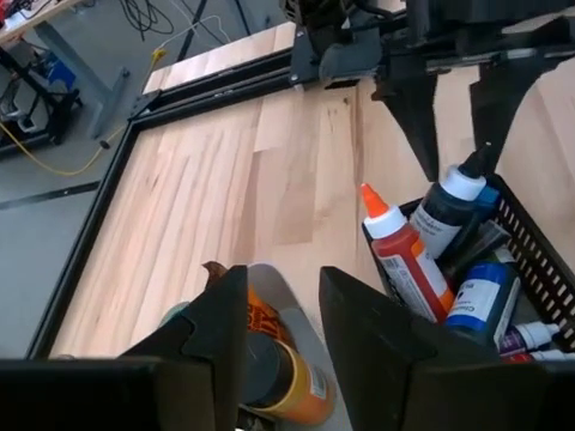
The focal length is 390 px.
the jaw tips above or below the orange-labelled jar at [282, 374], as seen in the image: above
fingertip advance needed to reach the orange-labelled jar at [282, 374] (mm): 95
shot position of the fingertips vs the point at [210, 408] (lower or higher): higher
